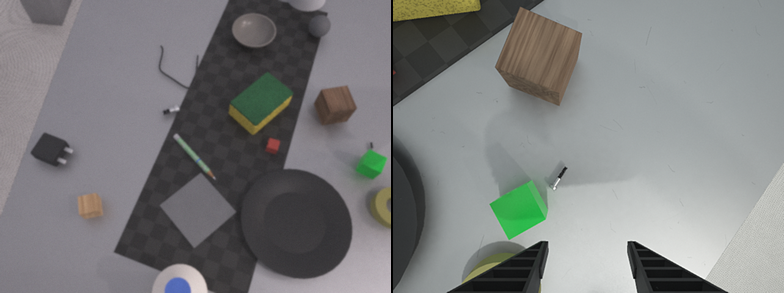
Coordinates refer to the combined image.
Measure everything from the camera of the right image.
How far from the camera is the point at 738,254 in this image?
1.240 m

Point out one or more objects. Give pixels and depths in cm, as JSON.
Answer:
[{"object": "bolt", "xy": [558, 180], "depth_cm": 21.2}, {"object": "block", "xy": [519, 209], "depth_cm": 18.2}]

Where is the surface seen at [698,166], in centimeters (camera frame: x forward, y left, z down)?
(23.4, -10.9, 2.0)

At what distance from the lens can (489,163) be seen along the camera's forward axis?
0.693 ft

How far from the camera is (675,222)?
0.229m

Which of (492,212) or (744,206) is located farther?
(744,206)

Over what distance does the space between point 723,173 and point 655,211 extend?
0.079 metres

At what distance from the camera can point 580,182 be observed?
0.220 m

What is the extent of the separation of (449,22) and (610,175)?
0.200m

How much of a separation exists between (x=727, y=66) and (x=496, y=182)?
253 millimetres

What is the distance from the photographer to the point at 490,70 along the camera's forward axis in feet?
0.704

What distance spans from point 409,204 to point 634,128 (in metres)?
0.201

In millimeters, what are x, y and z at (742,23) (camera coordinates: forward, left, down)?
(246, -160, -127)

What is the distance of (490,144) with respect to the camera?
21.2 centimetres

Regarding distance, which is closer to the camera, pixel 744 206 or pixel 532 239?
pixel 532 239

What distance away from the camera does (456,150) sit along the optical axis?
208 millimetres

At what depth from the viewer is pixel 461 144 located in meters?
0.209
